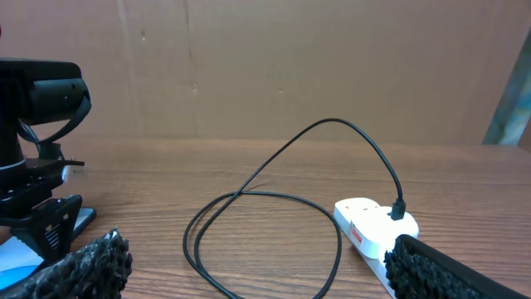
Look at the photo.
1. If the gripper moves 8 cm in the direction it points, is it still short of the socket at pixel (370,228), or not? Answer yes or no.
yes
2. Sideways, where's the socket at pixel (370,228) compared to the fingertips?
It's 11.5 cm right.
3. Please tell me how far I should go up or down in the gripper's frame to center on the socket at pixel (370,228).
Move 12.9 cm down.
